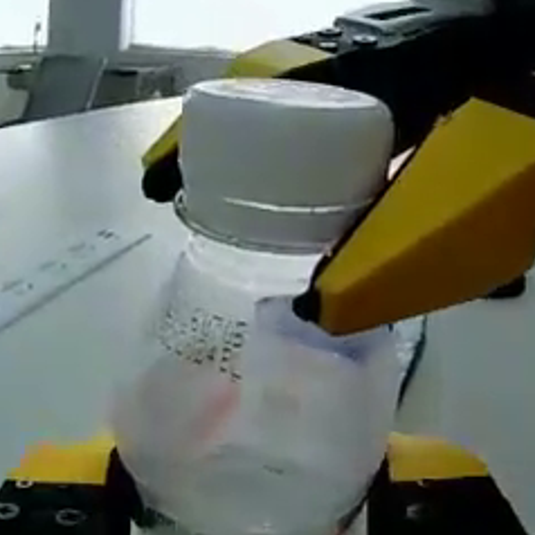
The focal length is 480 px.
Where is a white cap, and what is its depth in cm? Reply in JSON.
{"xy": [284, 156], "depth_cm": 6.4}
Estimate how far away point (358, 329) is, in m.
0.067
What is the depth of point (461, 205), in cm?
6.5
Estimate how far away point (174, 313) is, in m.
0.080
